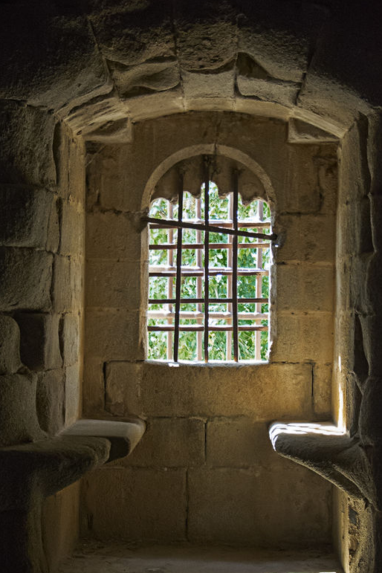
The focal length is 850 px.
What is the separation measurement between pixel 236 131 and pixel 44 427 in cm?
226

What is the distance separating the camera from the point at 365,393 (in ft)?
12.6

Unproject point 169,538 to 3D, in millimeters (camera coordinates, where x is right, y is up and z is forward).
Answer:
(-137, -1572, 5311)

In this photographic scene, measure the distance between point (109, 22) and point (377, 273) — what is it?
1605mm

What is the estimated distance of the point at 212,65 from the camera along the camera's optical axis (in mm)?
3997

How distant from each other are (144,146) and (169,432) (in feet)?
5.91

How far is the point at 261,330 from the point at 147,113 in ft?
5.19

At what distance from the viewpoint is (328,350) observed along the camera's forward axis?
529cm

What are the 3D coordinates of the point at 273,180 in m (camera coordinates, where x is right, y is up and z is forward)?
(0.52, 0.67, 5.31)

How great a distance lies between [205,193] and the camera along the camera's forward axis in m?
5.47

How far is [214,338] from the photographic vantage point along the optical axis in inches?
285

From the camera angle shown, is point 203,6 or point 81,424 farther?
point 81,424

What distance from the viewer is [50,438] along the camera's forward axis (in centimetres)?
419

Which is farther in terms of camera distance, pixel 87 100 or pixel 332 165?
pixel 332 165

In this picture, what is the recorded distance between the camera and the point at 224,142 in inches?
210

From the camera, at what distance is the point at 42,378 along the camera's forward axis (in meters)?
4.15

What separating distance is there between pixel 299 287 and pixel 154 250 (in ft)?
3.27

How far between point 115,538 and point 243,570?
3.17 feet

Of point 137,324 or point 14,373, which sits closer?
point 14,373

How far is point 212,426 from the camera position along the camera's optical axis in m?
5.33

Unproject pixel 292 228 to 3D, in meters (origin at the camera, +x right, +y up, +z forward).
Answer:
(0.63, 0.36, 5.28)
